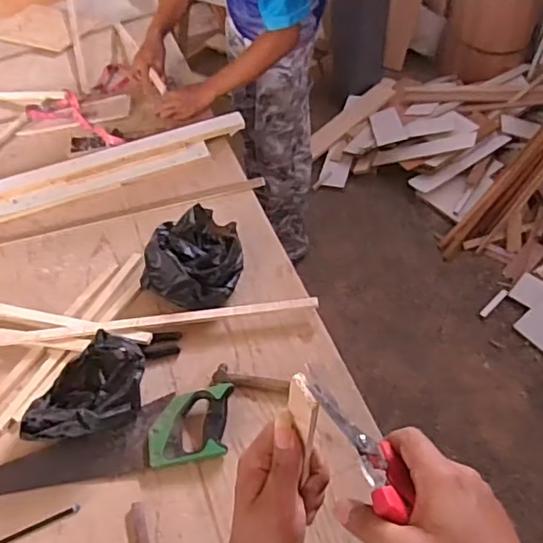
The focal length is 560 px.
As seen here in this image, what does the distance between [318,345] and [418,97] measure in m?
1.774

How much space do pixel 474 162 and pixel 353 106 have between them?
64.0 centimetres

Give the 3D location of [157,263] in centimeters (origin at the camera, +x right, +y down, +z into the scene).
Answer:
(-21.9, -1.6, 108.1)

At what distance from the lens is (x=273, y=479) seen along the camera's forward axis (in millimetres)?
407

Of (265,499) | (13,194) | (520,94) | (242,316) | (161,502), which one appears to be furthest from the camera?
(520,94)

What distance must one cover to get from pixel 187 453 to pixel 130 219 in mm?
583

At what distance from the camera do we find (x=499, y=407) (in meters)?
1.708

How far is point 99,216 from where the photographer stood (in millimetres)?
1313

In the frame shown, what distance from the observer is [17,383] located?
1013 mm

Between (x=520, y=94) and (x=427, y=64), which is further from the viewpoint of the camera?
(x=427, y=64)

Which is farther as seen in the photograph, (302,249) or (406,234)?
(406,234)

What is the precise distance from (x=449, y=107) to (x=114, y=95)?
4.484 feet

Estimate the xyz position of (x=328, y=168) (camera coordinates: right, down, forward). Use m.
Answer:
(0.236, -0.424, 2.324)

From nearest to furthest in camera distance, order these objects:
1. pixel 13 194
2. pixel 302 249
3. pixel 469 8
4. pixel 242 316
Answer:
pixel 242 316 → pixel 13 194 → pixel 302 249 → pixel 469 8

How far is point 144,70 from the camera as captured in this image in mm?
1566

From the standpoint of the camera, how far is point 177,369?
1017 mm

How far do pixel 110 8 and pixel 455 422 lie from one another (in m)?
1.730

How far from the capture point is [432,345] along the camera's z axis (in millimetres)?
1871

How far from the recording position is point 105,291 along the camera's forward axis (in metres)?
1.134

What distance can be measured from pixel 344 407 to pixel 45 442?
502 mm

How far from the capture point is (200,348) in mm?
1040

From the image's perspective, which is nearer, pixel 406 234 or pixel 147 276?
pixel 147 276

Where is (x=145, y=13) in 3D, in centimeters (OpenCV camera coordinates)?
(-41.1, -83.9, 183.2)
